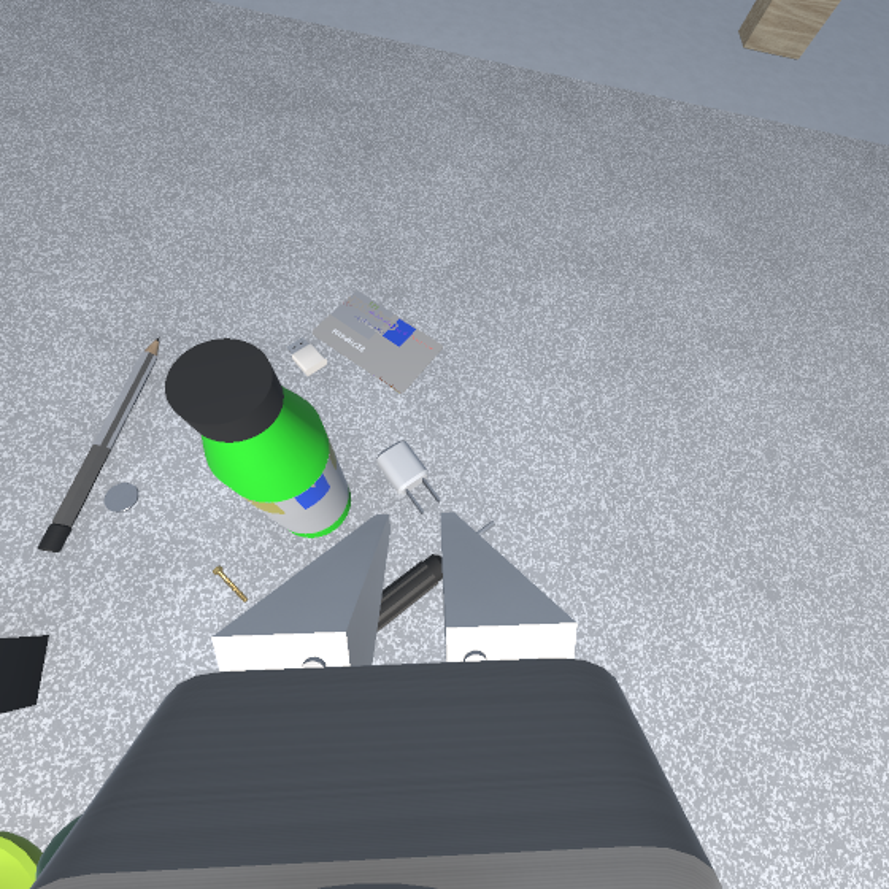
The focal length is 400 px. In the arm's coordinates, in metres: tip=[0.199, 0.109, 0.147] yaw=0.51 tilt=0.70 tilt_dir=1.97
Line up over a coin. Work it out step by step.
Coin: pixel (121, 497)
Going straight down, the gripper lands at: (410, 548)
Offset right in the image ≈ -0.173 m
Offset up in the image ≈ 0.031 m
Image right, in the arm's axes = (cos(yaw), sin(yaw)) = (cos(0.51), sin(0.51)) = (0.873, 0.488)
Image up, in the arm's axes = (-sin(yaw), cos(yaw)) = (-0.488, 0.873)
Move = offset right · image right + offset up · image up = -0.173 · (0.873, 0.488) + 0.031 · (-0.488, 0.873) = (-0.166, -0.057) m
Goal = tip + move = (0.199, 0.109) + (-0.166, -0.057) = (0.033, 0.052) m
Distance to move = √((-0.166)² + (-0.057)²) = 0.176 m
Lined up before the move (within 0.02 m)? 0.176 ≥ 0.02, so no
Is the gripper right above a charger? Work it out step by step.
Charger: pixel (404, 470)
Going straight down, the gripper lands at: (410, 548)
Offset right in the image ≈ -0.004 m
Offset up in the image ≈ 0.044 m
Image right, in the arm's axes = (cos(yaw), sin(yaw)) = (cos(0.51), sin(0.51)) = (0.873, 0.488)
Image up, in the arm's axes = (-sin(yaw), cos(yaw)) = (-0.488, 0.873)
Move = offset right · image right + offset up · image up = -0.004 · (0.873, 0.488) + 0.044 · (-0.488, 0.873) = (-0.025, 0.036) m
Goal = tip + move = (0.199, 0.109) + (-0.025, 0.036) = (0.174, 0.145) m
Distance to move = √((-0.025)² + 0.036²) = 0.044 m
Lined up (within 0.02 m)? 0.044 ≥ 0.02, so no
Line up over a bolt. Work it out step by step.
Bolt: pixel (230, 583)
Going straight down, the gripper lands at: (410, 548)
Offset right in the image ≈ -0.102 m
Offset up in the image ≈ -0.019 m
Image right, in the arm's axes = (cos(yaw), sin(yaw)) = (cos(0.51), sin(0.51)) = (0.873, 0.488)
Image up, in the arm's axes = (-sin(yaw), cos(yaw)) = (-0.488, 0.873)
Move = offset right · image right + offset up · image up = -0.102 · (0.873, 0.488) + (-0.019) · (-0.488, 0.873) = (-0.080, -0.066) m
Goal = tip + move = (0.199, 0.109) + (-0.080, -0.066) = (0.119, 0.043) m
Distance to move = √((-0.080)² + (-0.066)²) = 0.104 m
Lined up before the move (within 0.02 m)? 0.104 ≥ 0.02, so no
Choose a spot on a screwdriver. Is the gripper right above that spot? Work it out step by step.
Screwdriver: pixel (413, 586)
Going straight down, the gripper lands at: (410, 548)
Offset right in the image ≈ 0.002 m
Offset up in the image ≈ -0.024 m
Image right, in the arm's axes = (cos(yaw), sin(yaw)) = (cos(0.51), sin(0.51)) = (0.873, 0.488)
Image up, in the arm's axes = (-sin(yaw), cos(yaw)) = (-0.488, 0.873)
Move = offset right · image right + offset up · image up = 0.002 · (0.873, 0.488) + (-0.024) · (-0.488, 0.873) = (0.013, -0.020) m
Goal = tip + move = (0.199, 0.109) + (0.013, -0.020) = (0.212, 0.089) m
Distance to move = √(0.013² + (-0.020)²) = 0.024 m
Lined up (within 0.02 m)? 0.024 ≥ 0.02, so no
